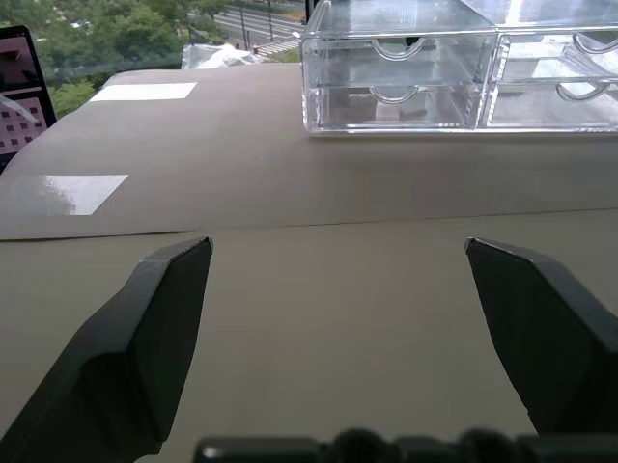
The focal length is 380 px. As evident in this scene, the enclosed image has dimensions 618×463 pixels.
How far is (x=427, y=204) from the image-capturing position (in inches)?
9.25

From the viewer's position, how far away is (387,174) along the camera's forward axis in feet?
0.89

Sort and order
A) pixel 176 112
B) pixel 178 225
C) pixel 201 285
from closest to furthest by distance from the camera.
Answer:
pixel 201 285 → pixel 178 225 → pixel 176 112

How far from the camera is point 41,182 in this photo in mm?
295

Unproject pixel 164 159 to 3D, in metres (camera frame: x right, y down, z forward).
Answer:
(-0.121, -0.060, 0.314)

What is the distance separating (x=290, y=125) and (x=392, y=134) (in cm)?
9.6

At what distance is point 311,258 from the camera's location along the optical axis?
0.668 feet

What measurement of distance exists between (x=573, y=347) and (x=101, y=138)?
0.40m

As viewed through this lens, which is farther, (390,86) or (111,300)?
(390,86)

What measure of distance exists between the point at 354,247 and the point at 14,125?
482mm

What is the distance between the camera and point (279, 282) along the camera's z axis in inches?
7.42

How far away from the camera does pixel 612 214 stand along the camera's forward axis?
0.695 feet

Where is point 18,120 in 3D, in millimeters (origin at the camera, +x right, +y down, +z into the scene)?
(-356, -137, 457)

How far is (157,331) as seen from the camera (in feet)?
0.22

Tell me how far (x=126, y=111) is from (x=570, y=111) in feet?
1.39

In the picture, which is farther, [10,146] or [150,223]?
[10,146]

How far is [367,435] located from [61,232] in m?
0.26

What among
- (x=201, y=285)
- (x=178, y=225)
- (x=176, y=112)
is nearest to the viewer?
(x=201, y=285)

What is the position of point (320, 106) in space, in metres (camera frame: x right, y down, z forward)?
(0.007, -0.091, 0.277)

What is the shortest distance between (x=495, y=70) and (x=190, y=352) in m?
0.27

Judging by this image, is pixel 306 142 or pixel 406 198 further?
pixel 306 142

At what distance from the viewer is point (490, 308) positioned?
3.49 inches

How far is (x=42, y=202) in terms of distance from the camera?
27.2 cm
